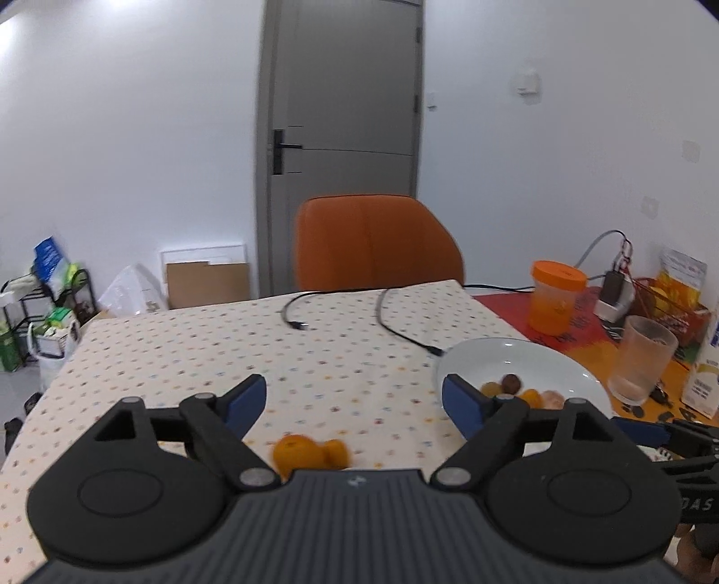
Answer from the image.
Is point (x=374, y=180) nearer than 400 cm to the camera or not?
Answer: Yes.
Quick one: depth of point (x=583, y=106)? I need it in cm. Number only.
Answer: 72.3
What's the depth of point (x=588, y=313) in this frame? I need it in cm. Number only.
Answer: 59.5
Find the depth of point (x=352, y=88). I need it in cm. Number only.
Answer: 152.6
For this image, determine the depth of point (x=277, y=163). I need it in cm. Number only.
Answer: 157.4
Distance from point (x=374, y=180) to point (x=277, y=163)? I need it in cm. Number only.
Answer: 53.5
